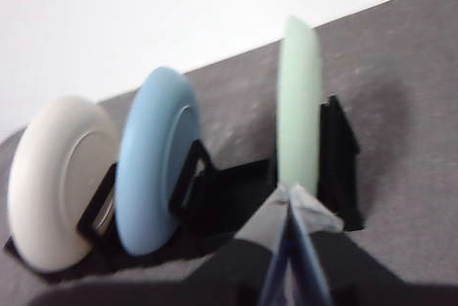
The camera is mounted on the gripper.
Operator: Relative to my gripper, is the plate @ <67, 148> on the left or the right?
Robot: Left
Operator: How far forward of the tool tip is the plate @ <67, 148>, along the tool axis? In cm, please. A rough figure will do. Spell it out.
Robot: Thirty centimetres
